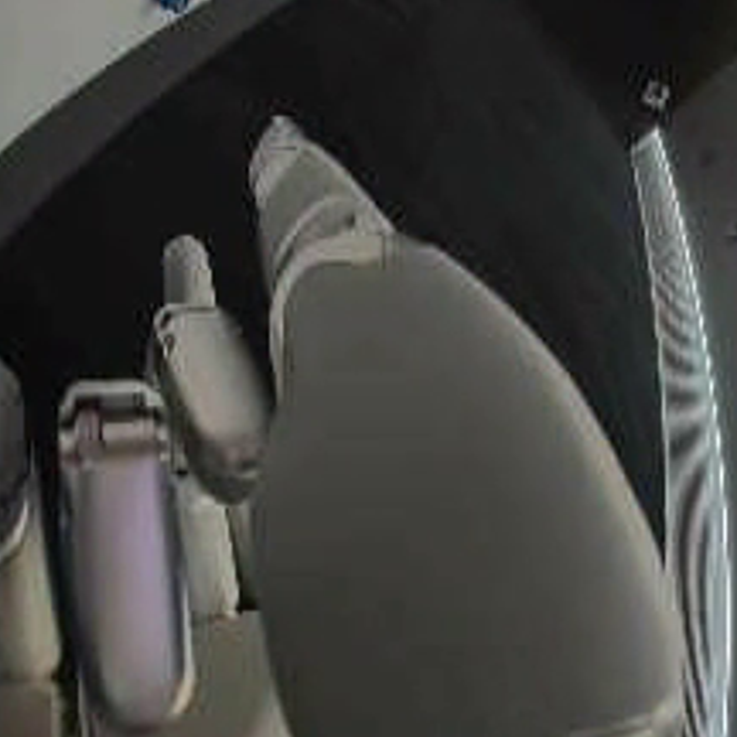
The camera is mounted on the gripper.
In camera coordinates, the spot at pixel (100,87) has a depth of 25.9 cm.
In camera coordinates, the spot at pixel (11,168) has a depth of 21.5 cm.
In camera coordinates, the spot at pixel (80,117) has a depth of 25.7 cm.
